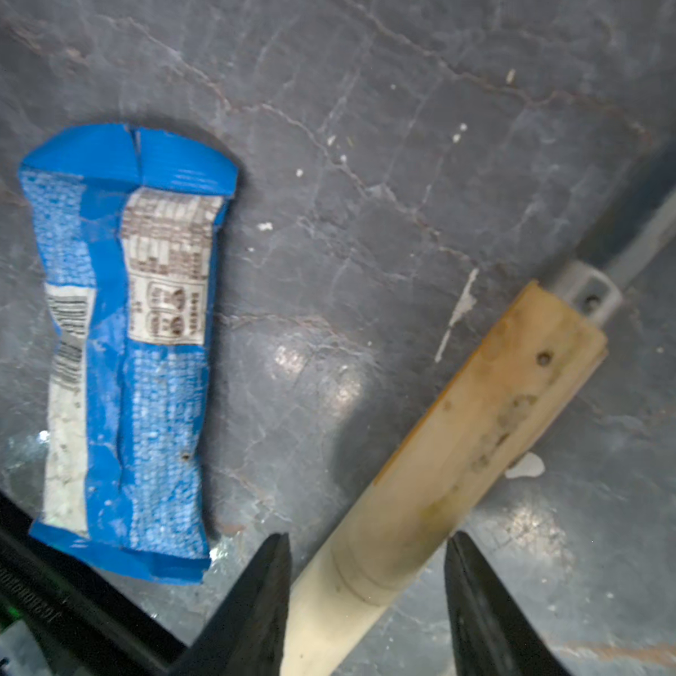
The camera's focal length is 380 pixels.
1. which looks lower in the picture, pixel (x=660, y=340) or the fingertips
the fingertips
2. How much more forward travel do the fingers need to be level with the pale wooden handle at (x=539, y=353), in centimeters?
approx. 1.0 cm
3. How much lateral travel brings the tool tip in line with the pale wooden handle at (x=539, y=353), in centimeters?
right 3.6 cm
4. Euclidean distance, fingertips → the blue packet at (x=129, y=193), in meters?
approx. 0.109 m
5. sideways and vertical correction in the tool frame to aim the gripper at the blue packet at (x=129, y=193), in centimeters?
left 6.6 cm and up 7.5 cm
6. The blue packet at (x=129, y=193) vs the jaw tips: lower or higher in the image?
higher
